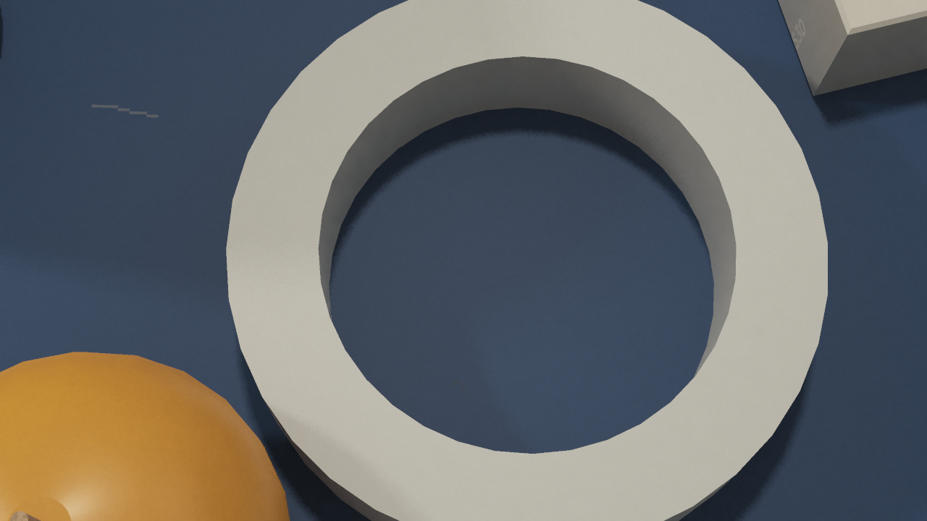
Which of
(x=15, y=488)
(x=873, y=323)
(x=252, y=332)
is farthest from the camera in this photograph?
(x=873, y=323)

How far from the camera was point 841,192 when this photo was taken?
11.68 inches

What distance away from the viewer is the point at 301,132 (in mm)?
274

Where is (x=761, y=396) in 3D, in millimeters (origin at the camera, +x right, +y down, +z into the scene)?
(53, 24, 259)

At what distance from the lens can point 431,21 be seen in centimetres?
28.1

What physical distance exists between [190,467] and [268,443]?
0.06 metres

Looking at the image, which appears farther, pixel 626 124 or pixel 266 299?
pixel 626 124

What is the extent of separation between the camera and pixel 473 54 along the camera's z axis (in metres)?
0.28

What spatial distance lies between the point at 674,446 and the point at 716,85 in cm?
7.0

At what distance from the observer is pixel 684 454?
25.6 cm

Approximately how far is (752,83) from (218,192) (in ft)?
0.35

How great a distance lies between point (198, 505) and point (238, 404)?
0.06m

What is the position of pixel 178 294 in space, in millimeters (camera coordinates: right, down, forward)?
(-56, 7, 289)

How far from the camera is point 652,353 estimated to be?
0.939 ft

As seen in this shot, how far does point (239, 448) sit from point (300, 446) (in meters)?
0.02

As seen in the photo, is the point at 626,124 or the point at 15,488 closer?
the point at 15,488

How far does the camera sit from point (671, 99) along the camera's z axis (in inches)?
10.89

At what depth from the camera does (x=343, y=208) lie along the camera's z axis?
29.0cm

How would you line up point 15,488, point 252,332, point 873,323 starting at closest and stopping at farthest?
point 15,488 → point 252,332 → point 873,323

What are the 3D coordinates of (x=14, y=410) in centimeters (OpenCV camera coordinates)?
(-6.9, 2.3, 22.4)

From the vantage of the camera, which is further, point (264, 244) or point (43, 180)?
point (43, 180)

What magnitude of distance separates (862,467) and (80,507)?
5.78 inches

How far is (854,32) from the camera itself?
27.6 cm
